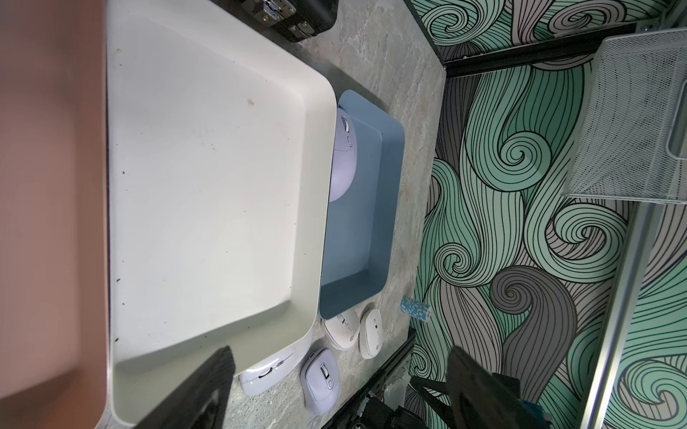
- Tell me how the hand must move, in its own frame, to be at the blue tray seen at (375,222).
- 67 millimetres to the right, then 119 millimetres down, then 331 millimetres forward
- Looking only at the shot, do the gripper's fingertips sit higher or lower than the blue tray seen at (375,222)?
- lower
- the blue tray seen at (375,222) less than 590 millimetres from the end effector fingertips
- yep
